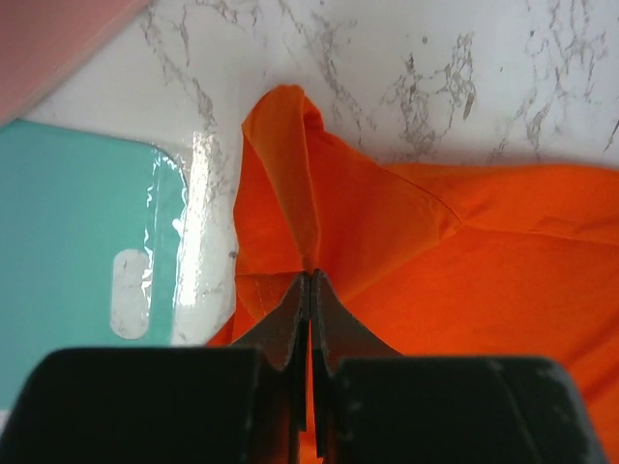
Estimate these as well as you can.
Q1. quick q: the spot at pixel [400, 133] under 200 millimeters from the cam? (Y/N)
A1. N

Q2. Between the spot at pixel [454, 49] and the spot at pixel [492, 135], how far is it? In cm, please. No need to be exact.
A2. Roughly 8 centimeters.

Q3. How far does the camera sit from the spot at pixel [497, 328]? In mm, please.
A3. Approximately 359 millimeters.

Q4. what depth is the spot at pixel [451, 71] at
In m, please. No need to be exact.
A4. It's about 0.29 meters away.

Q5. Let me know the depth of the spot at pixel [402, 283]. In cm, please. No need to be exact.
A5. Looks like 33 centimeters.

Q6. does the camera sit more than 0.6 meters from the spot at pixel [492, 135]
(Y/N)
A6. N

